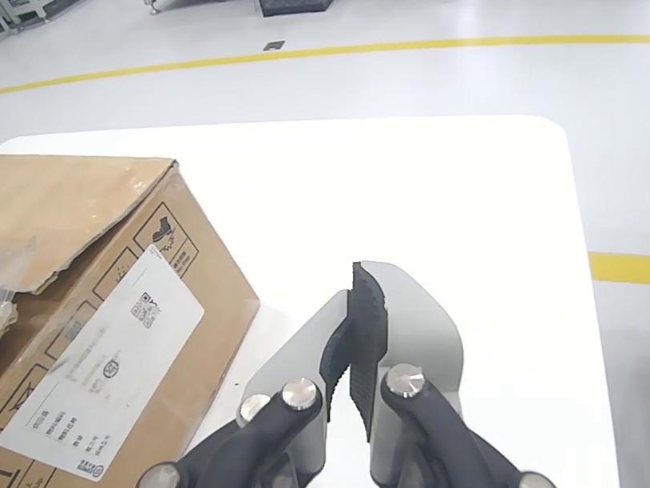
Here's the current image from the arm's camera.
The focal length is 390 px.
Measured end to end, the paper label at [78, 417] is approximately 12.6 cm.
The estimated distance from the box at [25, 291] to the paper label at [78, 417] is 7.5 cm.
